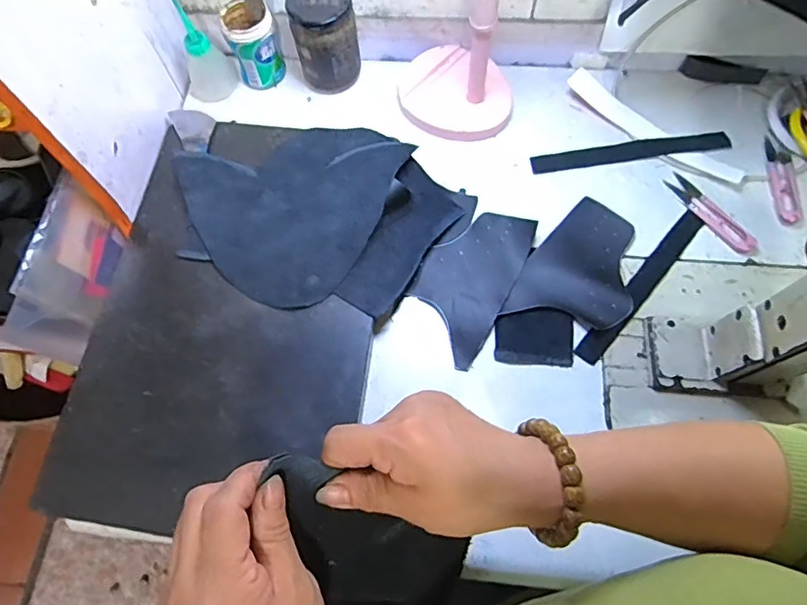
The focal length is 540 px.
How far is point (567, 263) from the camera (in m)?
0.501
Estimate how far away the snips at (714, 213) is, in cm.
52.7
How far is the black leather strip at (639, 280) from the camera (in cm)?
49.7
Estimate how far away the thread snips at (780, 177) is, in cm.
53.0
